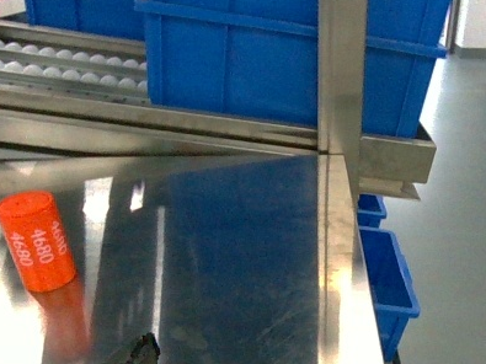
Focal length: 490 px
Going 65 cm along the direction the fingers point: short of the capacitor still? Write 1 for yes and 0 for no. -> 0
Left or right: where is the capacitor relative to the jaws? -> left
